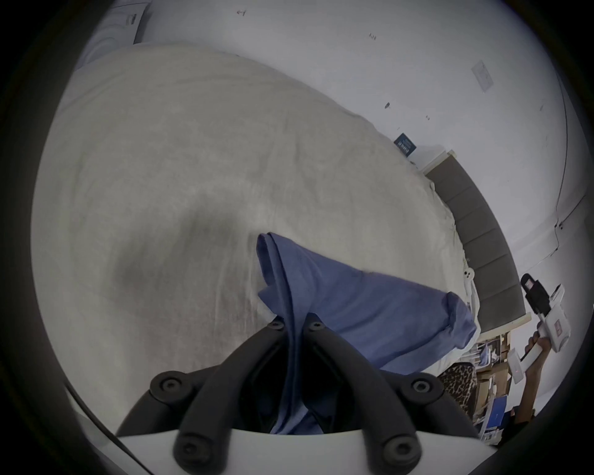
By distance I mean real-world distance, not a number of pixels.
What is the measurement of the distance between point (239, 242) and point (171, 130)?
0.541 feet

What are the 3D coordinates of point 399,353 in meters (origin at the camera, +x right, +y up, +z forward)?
(0.149, -0.167, 0.191)

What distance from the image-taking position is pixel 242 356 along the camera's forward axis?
0.060 metres

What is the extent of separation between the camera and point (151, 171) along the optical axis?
11.9 centimetres

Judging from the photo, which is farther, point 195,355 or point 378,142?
point 378,142

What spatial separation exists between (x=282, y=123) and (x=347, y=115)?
537 mm

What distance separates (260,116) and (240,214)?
0.652 ft

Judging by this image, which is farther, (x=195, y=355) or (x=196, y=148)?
(x=196, y=148)

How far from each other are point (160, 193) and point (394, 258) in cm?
32.9

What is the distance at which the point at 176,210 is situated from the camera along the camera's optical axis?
12.2cm

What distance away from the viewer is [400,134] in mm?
909

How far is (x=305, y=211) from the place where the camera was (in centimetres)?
19.6

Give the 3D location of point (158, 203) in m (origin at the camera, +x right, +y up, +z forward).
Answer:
(-0.116, 0.029, 0.115)

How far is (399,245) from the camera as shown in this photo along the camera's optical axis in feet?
0.974

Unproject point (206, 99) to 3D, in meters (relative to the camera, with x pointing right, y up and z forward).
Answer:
(-0.146, 0.222, 0.197)

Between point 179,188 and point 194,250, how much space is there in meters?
0.061

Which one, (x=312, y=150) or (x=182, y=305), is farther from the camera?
(x=312, y=150)

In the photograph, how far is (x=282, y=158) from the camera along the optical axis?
21.7cm

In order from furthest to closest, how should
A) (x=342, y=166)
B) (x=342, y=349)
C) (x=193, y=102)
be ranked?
(x=342, y=166), (x=193, y=102), (x=342, y=349)

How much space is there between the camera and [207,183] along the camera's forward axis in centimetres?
14.6

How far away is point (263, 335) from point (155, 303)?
80 mm

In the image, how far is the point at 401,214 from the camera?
1.197ft

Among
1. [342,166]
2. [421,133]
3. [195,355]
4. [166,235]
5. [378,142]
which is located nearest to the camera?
[195,355]
